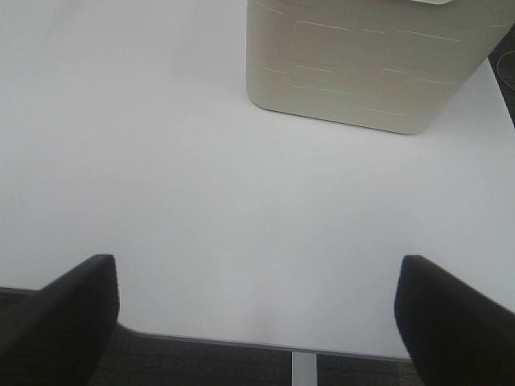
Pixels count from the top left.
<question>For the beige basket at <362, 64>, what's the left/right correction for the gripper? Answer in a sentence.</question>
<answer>That's 99 millimeters right.</answer>
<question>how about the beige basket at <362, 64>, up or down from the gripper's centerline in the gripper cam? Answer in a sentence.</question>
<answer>Head up to aim at the beige basket at <362, 64>.</answer>
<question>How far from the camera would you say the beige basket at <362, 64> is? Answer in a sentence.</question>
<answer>It's 361 millimeters away.</answer>
